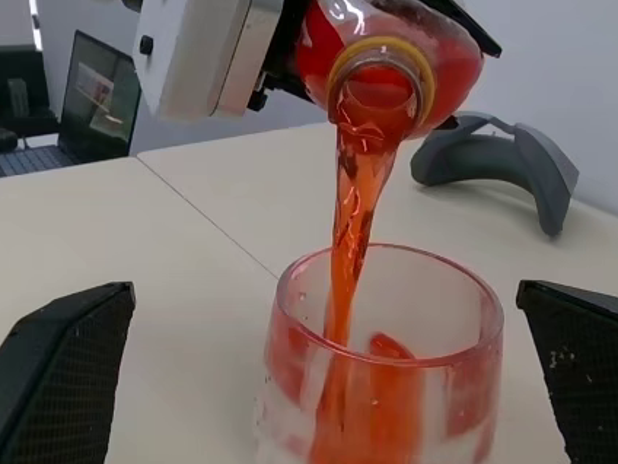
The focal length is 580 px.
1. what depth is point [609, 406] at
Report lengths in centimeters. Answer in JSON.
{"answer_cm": 7.8}
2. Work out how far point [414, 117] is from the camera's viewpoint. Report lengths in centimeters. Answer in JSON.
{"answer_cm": 16.4}
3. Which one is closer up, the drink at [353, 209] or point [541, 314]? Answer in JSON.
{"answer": "point [541, 314]"}
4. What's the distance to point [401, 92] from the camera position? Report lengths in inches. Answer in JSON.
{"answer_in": 6.3}
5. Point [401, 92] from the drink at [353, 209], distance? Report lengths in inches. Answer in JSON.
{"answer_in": 1.4}
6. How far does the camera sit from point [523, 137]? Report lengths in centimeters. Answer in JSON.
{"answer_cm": 56.1}
